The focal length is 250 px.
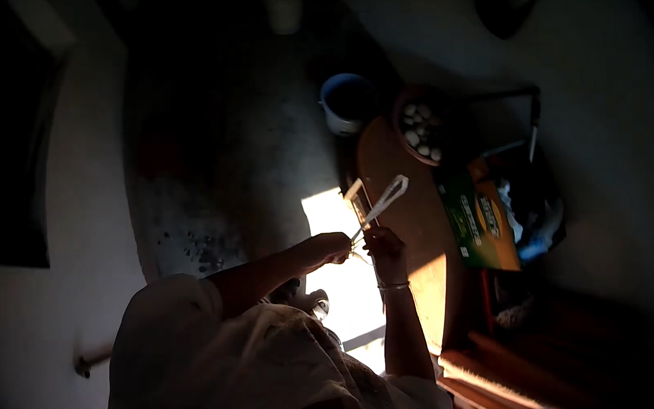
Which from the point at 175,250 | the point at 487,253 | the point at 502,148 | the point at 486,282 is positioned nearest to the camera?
the point at 502,148

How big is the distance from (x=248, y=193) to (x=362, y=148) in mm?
735

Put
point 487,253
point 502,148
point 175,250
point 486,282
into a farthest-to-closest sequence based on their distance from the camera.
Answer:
point 175,250 → point 486,282 → point 487,253 → point 502,148

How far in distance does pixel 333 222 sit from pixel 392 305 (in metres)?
0.954

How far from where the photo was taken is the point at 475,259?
2.506ft

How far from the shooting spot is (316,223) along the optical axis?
1.365m

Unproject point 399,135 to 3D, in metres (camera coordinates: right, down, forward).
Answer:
(0.273, -0.255, 0.873)

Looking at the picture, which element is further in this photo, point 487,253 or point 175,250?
point 175,250

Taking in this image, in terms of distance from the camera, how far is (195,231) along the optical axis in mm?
1269

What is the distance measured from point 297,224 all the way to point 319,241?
92.3cm

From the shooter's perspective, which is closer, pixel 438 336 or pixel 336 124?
pixel 438 336

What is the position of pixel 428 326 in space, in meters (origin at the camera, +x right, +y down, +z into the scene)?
(0.390, 0.463, 0.811)

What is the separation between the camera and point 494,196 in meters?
0.593

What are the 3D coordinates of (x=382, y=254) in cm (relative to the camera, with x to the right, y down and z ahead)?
(9.8, 8.8, 42.4)

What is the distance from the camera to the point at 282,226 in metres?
1.342

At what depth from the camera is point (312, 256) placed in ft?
1.464

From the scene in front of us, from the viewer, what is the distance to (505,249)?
1.916 ft

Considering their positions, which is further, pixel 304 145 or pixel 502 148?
pixel 304 145

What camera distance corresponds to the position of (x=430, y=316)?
815 millimetres

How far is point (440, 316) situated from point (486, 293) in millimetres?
201

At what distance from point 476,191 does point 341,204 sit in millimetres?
794

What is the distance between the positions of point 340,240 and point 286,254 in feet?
0.342

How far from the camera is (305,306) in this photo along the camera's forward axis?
3.917 ft
